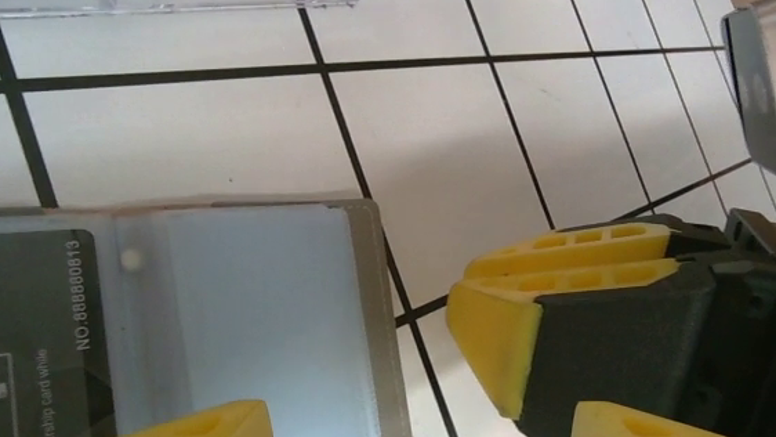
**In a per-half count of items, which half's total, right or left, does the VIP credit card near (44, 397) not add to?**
right

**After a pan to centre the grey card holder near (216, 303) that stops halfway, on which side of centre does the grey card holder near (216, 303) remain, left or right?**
left

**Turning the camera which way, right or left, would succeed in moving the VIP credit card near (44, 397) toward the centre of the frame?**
left

